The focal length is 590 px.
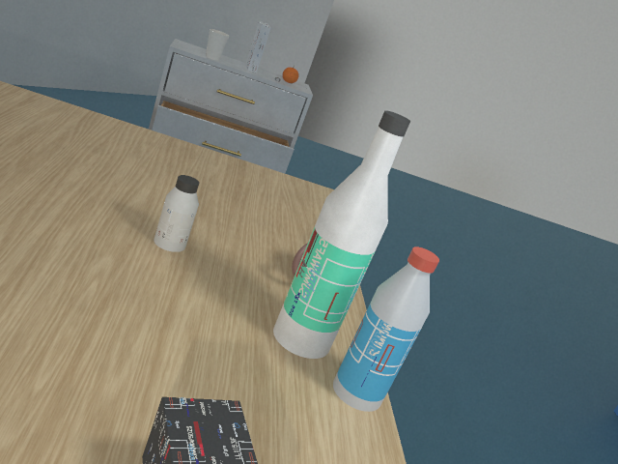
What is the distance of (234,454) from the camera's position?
448mm

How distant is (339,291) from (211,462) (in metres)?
0.286

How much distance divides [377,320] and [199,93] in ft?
5.837

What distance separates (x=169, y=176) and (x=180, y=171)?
0.041m

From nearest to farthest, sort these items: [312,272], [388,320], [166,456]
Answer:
1. [166,456]
2. [388,320]
3. [312,272]

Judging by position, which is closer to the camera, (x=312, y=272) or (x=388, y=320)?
(x=388, y=320)

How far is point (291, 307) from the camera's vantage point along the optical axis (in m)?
0.707

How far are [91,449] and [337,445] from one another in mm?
241

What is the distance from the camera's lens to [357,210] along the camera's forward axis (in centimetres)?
64.4

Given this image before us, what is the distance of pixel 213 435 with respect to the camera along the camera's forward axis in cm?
45.8

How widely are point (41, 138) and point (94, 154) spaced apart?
9.0cm

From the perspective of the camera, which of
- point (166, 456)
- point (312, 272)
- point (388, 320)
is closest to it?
point (166, 456)

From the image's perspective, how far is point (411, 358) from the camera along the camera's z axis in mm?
2508

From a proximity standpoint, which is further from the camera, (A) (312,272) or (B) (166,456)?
(A) (312,272)

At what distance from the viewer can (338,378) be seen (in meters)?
0.676

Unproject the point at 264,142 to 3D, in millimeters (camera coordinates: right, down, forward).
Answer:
(-166, -330, 2190)

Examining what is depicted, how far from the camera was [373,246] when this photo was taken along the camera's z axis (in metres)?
0.668

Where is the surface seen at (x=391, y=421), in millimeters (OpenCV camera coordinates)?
(93, 213, 667)

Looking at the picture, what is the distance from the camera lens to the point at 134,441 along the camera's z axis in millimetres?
515

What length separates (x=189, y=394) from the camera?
1.934 feet

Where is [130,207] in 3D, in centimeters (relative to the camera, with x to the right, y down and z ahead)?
(-27.2, -3.8, 89.9)

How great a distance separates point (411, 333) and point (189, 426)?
0.267 meters
